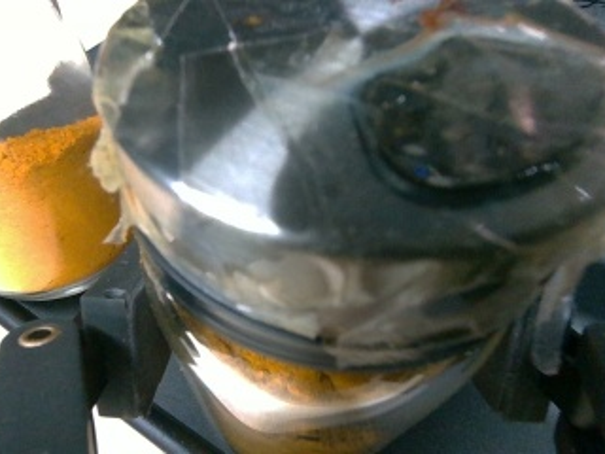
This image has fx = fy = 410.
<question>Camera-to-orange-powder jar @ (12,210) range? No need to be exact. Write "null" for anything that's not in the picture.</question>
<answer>10 centimetres</answer>
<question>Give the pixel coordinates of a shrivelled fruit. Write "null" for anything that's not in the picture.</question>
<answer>null</answer>
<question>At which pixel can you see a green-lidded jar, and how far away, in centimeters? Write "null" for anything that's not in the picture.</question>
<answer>null</answer>
